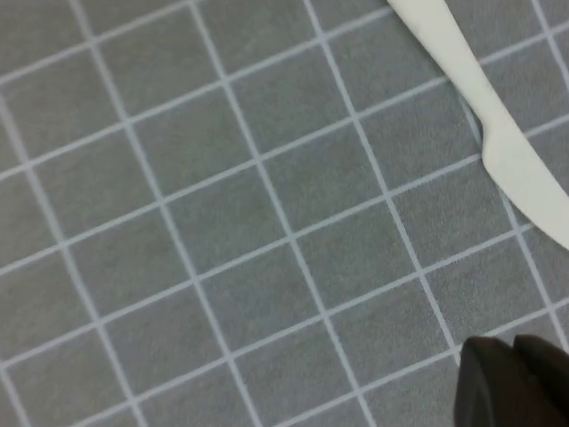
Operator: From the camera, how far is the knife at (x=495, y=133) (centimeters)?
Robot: 28.1 cm
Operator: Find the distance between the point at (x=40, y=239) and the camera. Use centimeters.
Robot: 27.6 cm
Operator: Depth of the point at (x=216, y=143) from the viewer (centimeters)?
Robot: 27.8 cm
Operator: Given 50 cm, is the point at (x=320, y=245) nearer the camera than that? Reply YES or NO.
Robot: YES
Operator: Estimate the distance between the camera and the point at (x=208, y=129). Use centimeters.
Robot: 27.8 cm
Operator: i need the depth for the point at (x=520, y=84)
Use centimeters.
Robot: 28.2 cm
